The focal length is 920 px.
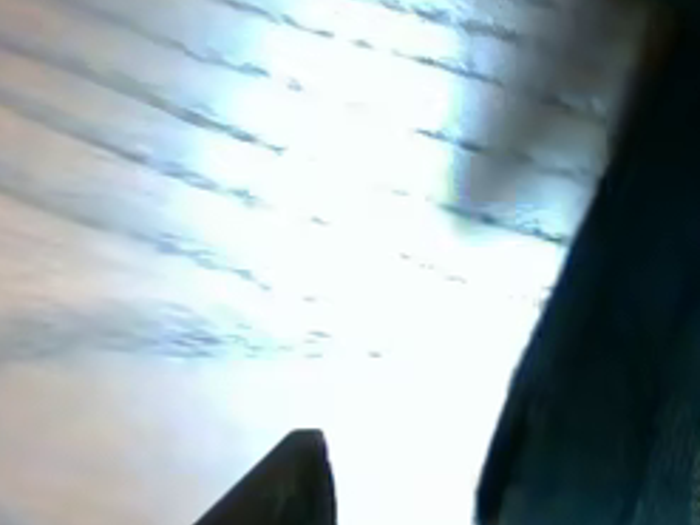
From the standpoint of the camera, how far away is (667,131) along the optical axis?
0.102m

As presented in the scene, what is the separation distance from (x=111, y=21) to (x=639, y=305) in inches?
2.95

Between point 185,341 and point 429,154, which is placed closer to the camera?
point 429,154

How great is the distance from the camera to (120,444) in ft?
0.509

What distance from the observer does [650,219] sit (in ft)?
0.349

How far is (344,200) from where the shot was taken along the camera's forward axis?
0.122 metres

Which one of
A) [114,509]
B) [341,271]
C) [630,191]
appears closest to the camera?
[630,191]

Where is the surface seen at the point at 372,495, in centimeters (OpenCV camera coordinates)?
(0.4, 3.5, 14.4)

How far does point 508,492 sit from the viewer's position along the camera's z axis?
0.435ft

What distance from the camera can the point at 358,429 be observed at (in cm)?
13.9

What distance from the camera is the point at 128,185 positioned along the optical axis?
5.17 inches

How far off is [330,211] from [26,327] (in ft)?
0.180

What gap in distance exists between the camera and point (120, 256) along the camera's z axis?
0.138m

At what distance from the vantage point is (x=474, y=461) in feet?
0.444

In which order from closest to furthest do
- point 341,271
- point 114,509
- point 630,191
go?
point 630,191
point 341,271
point 114,509

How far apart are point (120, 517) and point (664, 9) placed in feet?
0.392

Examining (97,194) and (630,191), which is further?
(97,194)

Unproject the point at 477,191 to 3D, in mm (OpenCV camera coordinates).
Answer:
(16, -9, 115)

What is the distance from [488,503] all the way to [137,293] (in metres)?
0.059

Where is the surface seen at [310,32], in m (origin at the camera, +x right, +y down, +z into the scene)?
(-0.005, -0.028, 0.112)

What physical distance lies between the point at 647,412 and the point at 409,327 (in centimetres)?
3.4

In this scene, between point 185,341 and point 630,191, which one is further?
point 185,341
